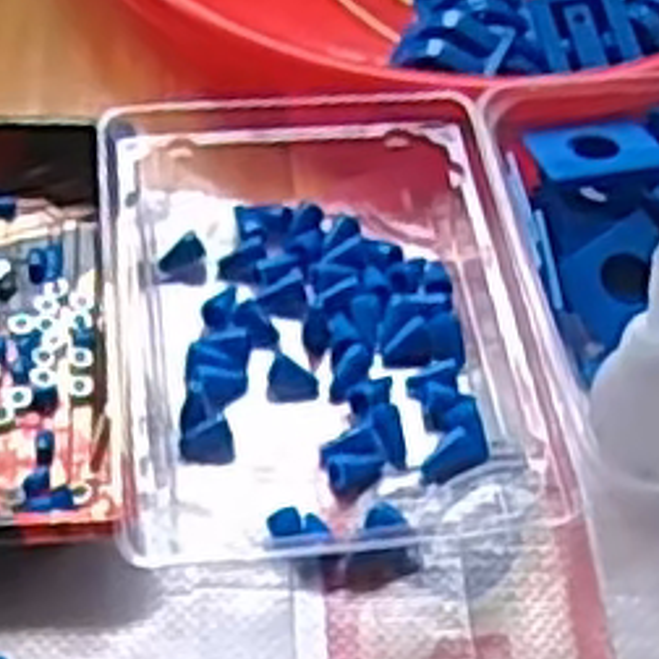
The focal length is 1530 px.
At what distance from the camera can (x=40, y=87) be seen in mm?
553

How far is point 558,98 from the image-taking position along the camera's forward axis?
0.51 meters

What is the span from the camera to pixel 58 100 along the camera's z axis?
551 millimetres

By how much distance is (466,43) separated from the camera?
535 millimetres

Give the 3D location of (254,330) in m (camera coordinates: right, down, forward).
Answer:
(-0.023, 0.000, 0.470)

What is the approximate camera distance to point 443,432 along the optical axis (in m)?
0.45

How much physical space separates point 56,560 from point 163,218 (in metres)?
0.13

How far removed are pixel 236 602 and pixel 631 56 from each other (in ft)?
0.85

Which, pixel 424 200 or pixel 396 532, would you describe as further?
pixel 424 200

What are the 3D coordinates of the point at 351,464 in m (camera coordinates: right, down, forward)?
(0.006, 0.038, 0.438)

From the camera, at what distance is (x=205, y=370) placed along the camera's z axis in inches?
18.03

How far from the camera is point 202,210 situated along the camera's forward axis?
1.658 feet

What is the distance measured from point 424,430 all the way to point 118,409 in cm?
9.0

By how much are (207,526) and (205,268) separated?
9.9 cm

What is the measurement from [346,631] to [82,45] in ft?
0.87

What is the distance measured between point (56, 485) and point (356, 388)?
9.1 cm

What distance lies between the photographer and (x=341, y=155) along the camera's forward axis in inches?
20.86

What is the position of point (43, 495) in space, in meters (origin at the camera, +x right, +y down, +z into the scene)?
(-0.078, 0.045, 0.429)

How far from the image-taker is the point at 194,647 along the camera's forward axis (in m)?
0.40
